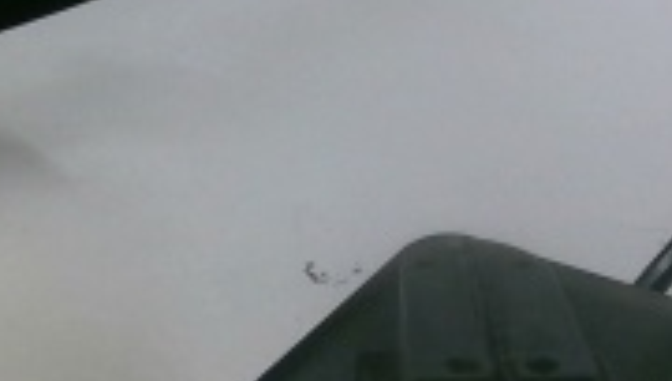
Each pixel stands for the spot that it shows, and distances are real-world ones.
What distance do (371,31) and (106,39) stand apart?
0.521 ft

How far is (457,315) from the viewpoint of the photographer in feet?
0.292

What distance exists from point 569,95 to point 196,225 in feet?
0.494

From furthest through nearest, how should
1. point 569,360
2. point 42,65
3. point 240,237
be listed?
1. point 42,65
2. point 240,237
3. point 569,360

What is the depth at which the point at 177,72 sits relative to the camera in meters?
0.411

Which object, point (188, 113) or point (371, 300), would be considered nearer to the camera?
point (371, 300)

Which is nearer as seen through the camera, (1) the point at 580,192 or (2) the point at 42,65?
(1) the point at 580,192

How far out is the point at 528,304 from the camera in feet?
0.294

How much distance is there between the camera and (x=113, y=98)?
15.68 inches

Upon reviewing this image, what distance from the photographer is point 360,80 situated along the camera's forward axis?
36.5cm

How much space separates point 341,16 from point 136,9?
14.7cm

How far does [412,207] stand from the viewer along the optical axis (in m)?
0.272

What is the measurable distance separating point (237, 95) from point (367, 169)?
10.1 centimetres

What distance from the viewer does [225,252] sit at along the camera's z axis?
0.271 meters

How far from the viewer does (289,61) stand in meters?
0.397

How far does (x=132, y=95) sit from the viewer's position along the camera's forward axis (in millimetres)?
397

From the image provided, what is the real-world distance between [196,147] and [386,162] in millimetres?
85

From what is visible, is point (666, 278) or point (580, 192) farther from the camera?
point (580, 192)

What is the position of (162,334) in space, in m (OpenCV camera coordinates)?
(-0.051, 0.043, 0.242)

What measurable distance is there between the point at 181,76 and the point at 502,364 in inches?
13.68

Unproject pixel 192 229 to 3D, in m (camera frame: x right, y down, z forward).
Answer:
(-0.049, 0.014, 0.287)

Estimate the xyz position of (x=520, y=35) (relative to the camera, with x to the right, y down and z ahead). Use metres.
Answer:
(0.084, -0.070, 0.370)

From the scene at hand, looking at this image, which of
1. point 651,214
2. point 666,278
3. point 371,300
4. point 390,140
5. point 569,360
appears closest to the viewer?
point 569,360
